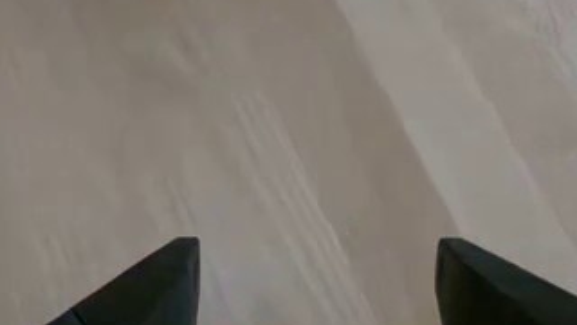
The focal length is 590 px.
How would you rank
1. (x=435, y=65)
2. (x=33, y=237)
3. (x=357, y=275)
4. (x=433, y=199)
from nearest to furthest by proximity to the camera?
1. (x=33, y=237)
2. (x=357, y=275)
3. (x=433, y=199)
4. (x=435, y=65)

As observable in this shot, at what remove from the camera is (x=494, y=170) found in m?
0.244

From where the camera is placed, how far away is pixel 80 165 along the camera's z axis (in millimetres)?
194

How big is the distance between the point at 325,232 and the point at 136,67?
0.092 metres

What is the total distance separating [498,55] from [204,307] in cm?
17.5

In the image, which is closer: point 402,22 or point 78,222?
point 78,222

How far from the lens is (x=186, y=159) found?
0.676 ft

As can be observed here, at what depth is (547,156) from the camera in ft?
0.835

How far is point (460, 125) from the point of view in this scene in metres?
0.247

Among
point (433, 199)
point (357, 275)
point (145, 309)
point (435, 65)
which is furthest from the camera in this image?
point (435, 65)

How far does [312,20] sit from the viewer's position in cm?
24.6

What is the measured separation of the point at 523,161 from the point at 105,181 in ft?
0.558

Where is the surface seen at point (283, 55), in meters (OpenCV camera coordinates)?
(-0.002, -0.043, 0.235)

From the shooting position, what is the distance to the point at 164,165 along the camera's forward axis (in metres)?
0.203

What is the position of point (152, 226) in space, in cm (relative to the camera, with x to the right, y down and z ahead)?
(-4.6, 2.1, 19.4)

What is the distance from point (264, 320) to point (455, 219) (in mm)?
86

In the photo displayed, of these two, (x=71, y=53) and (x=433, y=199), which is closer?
(x=71, y=53)

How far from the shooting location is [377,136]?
0.766ft

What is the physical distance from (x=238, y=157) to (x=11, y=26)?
0.095 meters

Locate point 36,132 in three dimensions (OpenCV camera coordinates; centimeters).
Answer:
(-8.5, -1.0, 19.4)

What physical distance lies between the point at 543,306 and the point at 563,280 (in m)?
0.175

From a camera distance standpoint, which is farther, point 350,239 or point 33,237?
point 350,239

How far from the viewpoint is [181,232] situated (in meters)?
0.196
